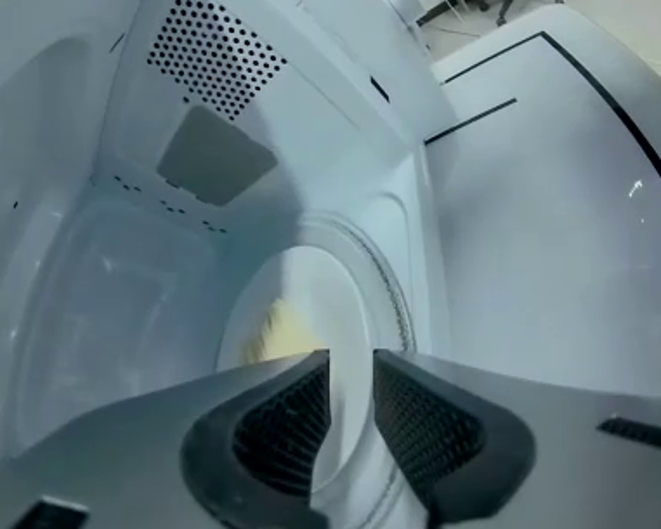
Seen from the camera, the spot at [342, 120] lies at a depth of 0.138 m.
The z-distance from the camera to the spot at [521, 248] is 0.137 m.
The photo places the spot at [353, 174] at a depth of 0.176 m.
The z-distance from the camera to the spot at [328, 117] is 0.137 m.
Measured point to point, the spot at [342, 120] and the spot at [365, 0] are 0.074 m apart.
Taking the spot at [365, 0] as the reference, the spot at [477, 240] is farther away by 0.055 m.
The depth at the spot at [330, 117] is 0.137 m.
